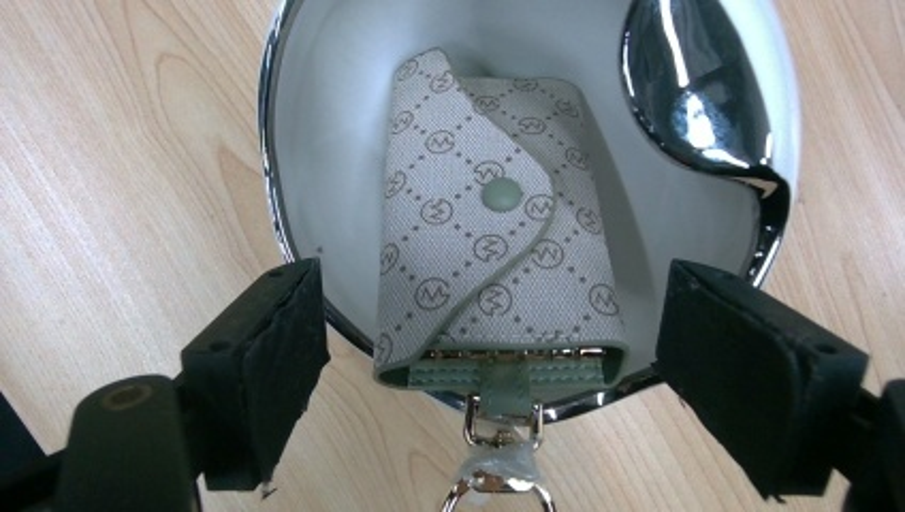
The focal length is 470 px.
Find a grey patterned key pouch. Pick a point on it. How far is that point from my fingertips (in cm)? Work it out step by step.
Where the fingertips would meet: pixel (488, 282), depth ≈ 11.2 cm
Grey patterned key pouch: pixel (500, 306), depth ≈ 11.4 cm
Forward = object depth - fingertip depth = 11.4 - 11.2 = 0.2 cm
Right of the fingertips ≈ 0.3 cm
Down from the fingertips ≈ 0.6 cm
Straight-line distance = √(forward² + right² + down²) = √(0.2² + 0.3² + 0.6²) = 0.7 cm
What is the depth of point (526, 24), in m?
0.15
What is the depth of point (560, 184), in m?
0.13
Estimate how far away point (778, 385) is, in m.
0.07
